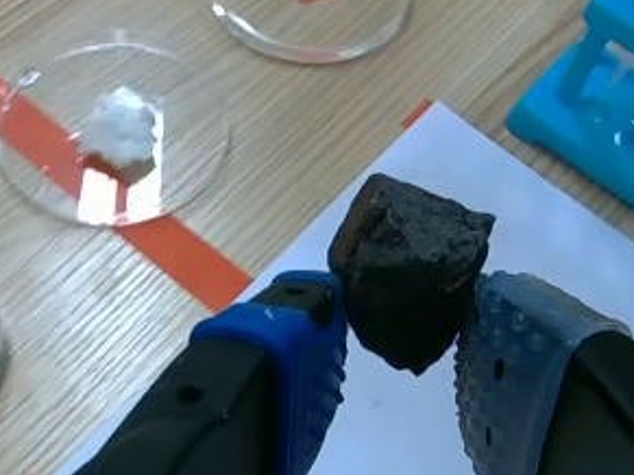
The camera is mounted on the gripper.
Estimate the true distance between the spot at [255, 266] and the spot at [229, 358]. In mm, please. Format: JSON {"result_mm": 211}
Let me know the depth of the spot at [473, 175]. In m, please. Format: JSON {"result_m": 0.347}
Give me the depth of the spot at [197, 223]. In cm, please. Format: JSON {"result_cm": 32.4}
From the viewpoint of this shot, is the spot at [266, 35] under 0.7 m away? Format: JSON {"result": true}
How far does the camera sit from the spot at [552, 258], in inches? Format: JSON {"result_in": 13.0}
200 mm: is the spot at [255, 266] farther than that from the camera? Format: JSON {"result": true}
